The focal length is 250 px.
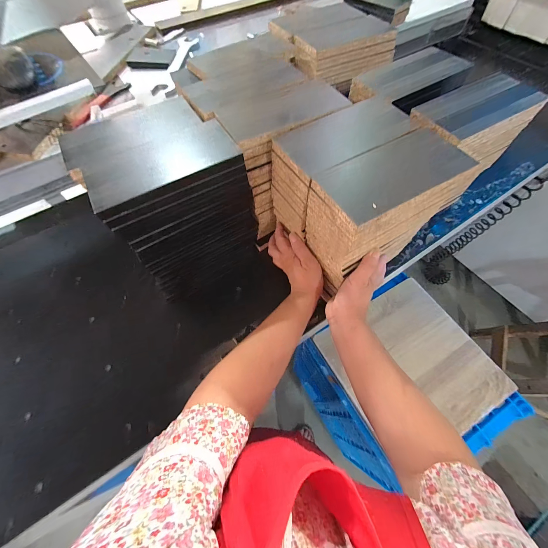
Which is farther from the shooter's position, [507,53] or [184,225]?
[507,53]

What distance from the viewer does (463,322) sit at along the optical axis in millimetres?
1434

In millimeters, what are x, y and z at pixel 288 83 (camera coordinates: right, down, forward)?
(24, -316, 407)

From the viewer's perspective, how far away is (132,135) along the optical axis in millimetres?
370

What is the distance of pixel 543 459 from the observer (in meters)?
1.204

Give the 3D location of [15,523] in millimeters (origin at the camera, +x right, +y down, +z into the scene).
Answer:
(-348, 336, 331)

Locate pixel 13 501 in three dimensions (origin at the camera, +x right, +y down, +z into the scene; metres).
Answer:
(-0.360, 0.314, 0.340)

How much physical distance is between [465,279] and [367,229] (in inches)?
65.46

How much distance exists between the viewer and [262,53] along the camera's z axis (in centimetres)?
44.9

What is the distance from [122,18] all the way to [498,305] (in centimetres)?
224.2

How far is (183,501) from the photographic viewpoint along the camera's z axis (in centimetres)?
17.7

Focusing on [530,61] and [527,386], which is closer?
[530,61]

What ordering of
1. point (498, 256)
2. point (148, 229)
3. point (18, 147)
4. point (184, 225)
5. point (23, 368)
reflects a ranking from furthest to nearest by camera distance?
point (498, 256), point (18, 147), point (23, 368), point (184, 225), point (148, 229)

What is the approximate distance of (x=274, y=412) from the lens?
1153 millimetres

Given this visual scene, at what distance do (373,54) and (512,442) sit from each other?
1.759m

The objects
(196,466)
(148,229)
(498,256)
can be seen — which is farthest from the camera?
(498,256)

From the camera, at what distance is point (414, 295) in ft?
2.353

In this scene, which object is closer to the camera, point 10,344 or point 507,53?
point 10,344

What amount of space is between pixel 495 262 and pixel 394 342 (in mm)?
1163

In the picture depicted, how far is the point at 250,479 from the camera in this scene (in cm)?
21.3

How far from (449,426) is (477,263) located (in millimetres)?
1540

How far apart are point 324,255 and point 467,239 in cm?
134.0

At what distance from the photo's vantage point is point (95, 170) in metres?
0.321
